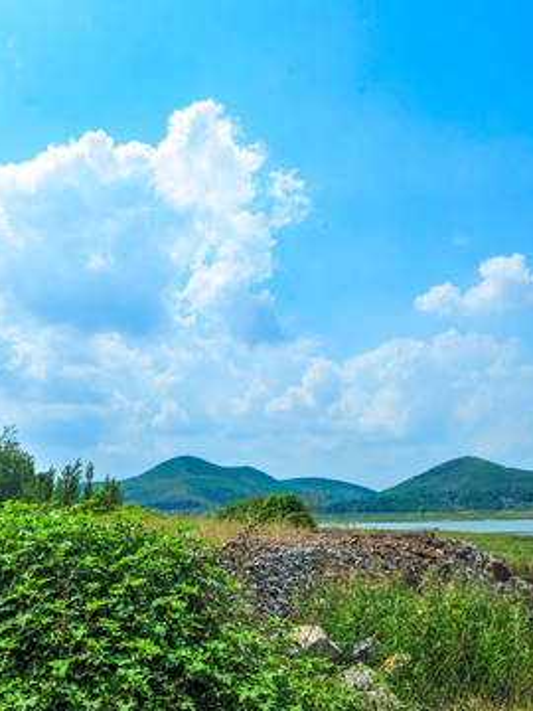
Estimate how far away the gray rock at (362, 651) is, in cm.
657.0
